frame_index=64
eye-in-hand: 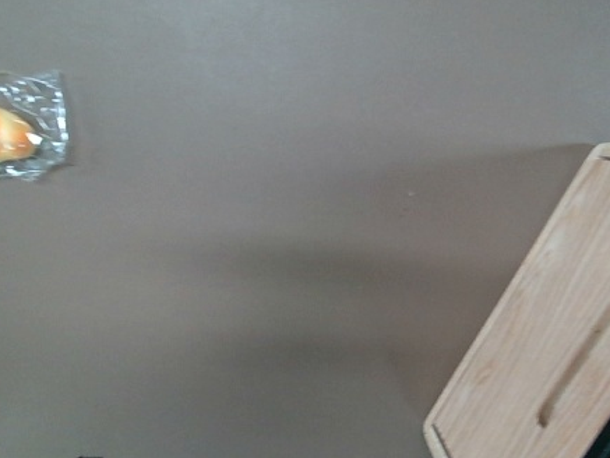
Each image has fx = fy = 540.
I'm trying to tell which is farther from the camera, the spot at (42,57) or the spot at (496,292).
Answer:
The spot at (496,292), by depth.
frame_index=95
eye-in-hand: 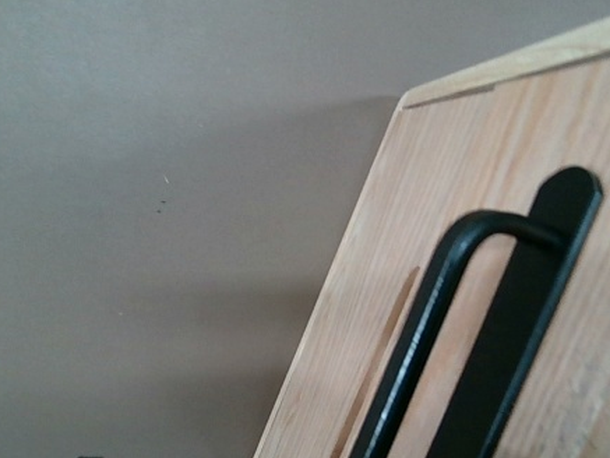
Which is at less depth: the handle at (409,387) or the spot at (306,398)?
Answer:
The handle at (409,387) is in front.
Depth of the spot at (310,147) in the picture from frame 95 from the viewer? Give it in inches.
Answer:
It's roughly 15.9 in from the lens.
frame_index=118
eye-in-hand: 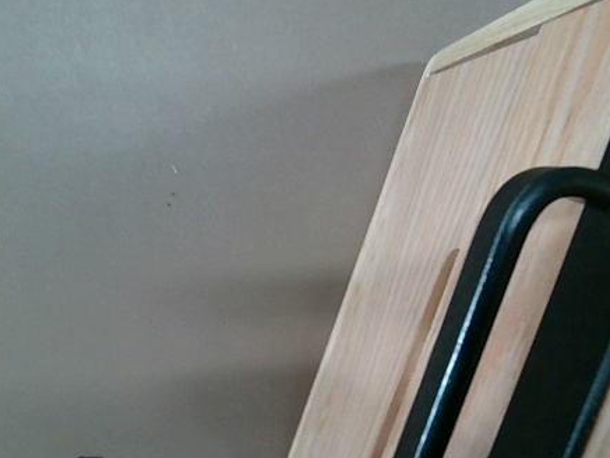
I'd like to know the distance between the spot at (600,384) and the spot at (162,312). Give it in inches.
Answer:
Just about 11.9 in.
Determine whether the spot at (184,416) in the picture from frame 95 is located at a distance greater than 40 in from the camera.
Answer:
No
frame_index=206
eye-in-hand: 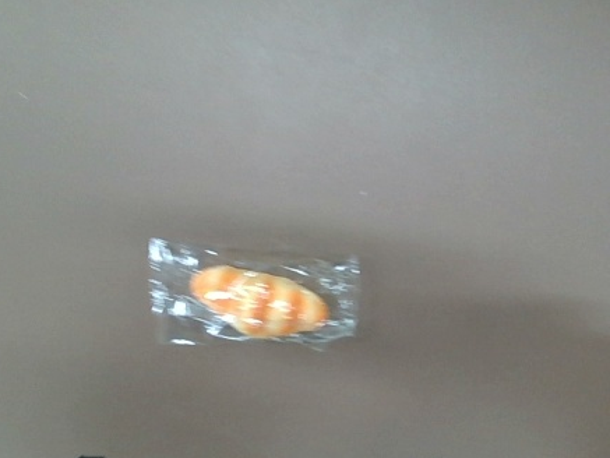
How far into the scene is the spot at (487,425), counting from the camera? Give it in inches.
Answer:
Somewhere near 22.2 in.
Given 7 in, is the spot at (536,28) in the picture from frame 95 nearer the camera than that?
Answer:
No
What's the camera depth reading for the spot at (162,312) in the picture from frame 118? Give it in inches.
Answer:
Estimated at 14.6 in.
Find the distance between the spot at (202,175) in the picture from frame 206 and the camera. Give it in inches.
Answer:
I'd estimate 20.6 in.
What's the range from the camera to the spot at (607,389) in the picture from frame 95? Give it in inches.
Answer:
It's about 5.1 in away.
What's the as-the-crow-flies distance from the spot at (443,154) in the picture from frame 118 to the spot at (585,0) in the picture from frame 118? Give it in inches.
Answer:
Around 4.0 in.
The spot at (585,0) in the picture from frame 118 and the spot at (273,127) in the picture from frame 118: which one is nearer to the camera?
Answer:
The spot at (585,0) in the picture from frame 118 is in front.
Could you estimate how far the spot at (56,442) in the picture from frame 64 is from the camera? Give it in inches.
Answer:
Estimated at 21.7 in.
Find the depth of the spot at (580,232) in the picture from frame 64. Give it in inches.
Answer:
18.6 in, roughly.
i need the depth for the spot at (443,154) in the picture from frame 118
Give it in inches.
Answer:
10.8 in or so.
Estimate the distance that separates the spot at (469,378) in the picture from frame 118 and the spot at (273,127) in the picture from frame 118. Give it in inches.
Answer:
Approximately 10.8 in.
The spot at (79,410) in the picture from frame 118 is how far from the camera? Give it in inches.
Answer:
Approximately 14.7 in.
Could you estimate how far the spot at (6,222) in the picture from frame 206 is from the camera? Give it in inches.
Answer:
20.9 in or so.
